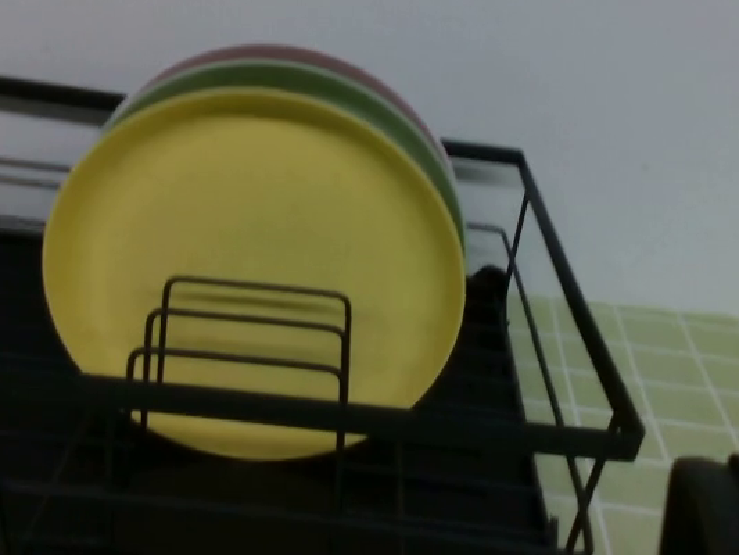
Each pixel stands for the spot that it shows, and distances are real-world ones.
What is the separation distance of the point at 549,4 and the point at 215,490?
369 mm

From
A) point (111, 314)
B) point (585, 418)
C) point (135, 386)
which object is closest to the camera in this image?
point (135, 386)

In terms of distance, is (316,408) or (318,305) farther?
(318,305)

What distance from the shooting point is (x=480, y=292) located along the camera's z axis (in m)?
0.665

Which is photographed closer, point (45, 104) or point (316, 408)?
point (316, 408)

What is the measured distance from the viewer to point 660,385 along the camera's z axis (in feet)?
2.083

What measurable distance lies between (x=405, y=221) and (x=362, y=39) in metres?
0.207

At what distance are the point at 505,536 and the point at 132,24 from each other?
0.387 m

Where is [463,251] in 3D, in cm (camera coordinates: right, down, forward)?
(4.6, -1.3, 41.0)

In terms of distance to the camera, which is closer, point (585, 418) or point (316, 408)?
point (316, 408)

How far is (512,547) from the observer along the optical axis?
43.1 centimetres

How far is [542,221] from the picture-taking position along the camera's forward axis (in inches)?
20.29

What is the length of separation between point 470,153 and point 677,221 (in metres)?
0.195

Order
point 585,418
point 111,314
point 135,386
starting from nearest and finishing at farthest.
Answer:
point 135,386
point 111,314
point 585,418

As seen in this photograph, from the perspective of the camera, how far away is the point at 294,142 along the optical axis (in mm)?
378

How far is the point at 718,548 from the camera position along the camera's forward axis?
8.8 centimetres

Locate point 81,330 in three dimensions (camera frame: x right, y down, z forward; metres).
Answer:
(-0.146, 0.027, 0.432)

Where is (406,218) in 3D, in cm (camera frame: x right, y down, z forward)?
(1.8, -2.8, 40.4)

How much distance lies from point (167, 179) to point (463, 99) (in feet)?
0.890

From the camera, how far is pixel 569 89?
0.595 meters

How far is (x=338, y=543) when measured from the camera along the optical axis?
42.0 centimetres

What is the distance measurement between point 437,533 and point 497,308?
0.790ft

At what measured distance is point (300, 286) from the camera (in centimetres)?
42.9
